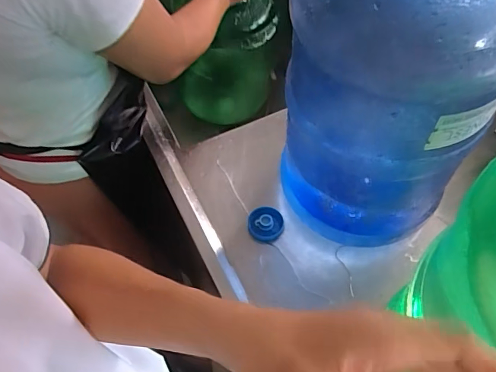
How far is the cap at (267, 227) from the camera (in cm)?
69.6
